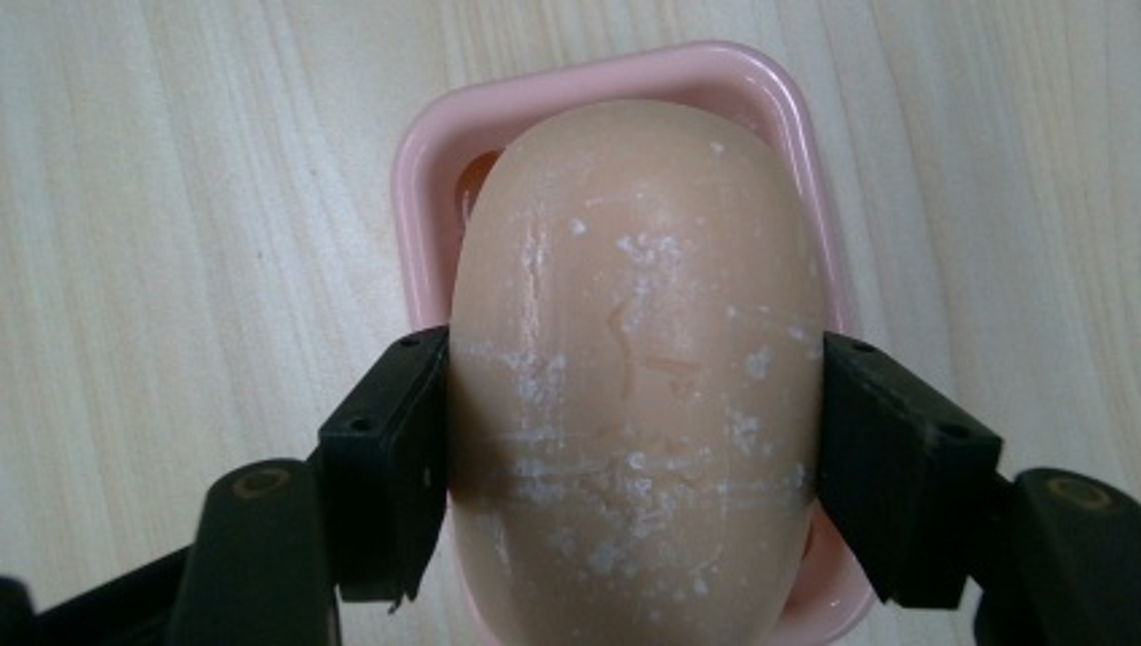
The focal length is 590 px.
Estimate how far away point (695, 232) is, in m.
0.07
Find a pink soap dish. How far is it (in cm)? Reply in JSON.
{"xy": [719, 76], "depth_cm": 11.5}
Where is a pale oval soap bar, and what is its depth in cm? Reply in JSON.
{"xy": [639, 302], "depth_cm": 6.9}
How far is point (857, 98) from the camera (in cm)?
14.5
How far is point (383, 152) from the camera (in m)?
0.15
